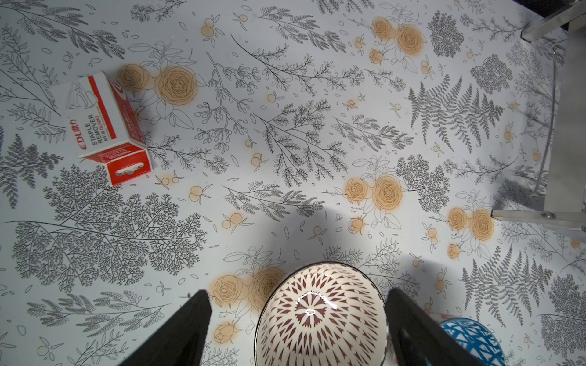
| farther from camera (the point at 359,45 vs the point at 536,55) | The point at 536,55. |
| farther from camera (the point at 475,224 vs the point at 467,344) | The point at 475,224. |
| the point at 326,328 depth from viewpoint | 21.1 centimeters. |
